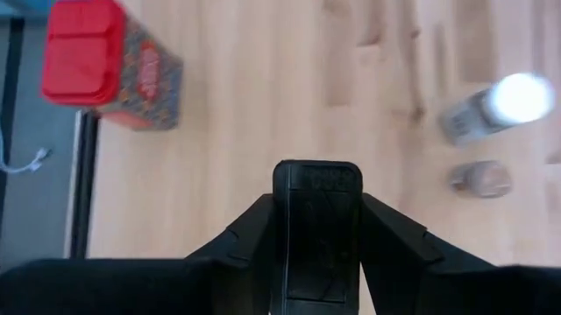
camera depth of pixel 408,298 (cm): 6.5
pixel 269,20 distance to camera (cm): 23.3
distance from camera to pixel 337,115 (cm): 37.4
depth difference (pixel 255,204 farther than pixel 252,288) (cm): 2.9
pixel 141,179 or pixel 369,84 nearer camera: pixel 141,179
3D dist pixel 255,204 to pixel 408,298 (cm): 5.1
